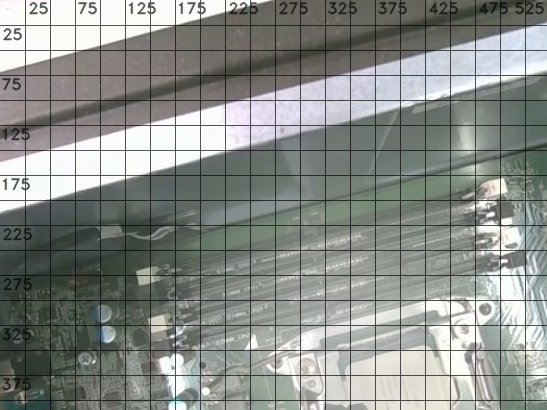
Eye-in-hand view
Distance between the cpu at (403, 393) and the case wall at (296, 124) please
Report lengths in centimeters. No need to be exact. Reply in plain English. Roughly 16 cm.
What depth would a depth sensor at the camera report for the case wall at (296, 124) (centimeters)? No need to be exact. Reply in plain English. It's roughly 6 cm from the lens.
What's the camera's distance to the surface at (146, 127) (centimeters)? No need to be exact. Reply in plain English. 7 cm.
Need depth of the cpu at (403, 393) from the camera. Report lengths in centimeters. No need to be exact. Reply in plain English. Somewhere near 19 cm.
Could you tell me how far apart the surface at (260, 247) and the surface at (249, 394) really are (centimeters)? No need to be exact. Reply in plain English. roughly 6 cm
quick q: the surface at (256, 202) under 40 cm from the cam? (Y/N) Y.
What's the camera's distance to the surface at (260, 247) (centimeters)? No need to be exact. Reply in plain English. Roughly 21 cm.
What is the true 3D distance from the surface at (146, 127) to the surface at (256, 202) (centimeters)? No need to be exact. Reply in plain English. 13 cm
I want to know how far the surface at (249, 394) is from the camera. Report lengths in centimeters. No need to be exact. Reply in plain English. Somewhere near 21 cm.
